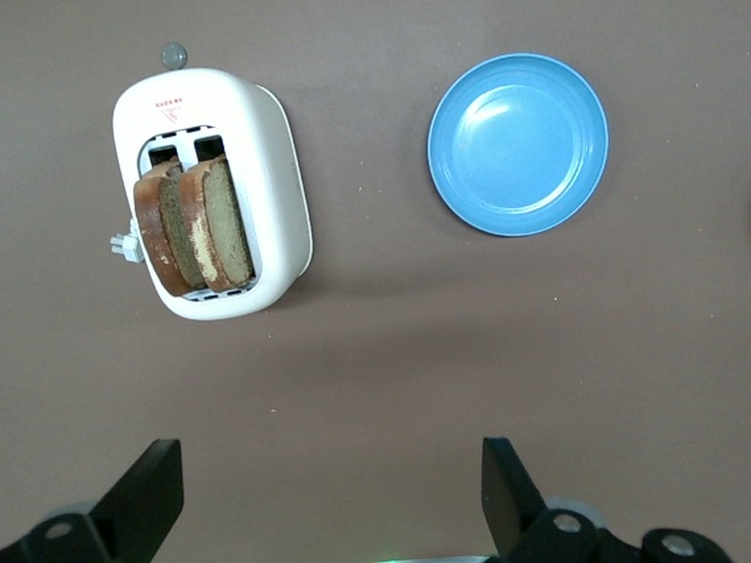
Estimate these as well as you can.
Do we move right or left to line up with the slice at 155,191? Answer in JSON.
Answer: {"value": "left"}
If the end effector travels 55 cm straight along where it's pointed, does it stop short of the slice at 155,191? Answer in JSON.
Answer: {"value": false}
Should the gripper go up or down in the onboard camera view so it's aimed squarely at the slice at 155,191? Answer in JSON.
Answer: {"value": "up"}
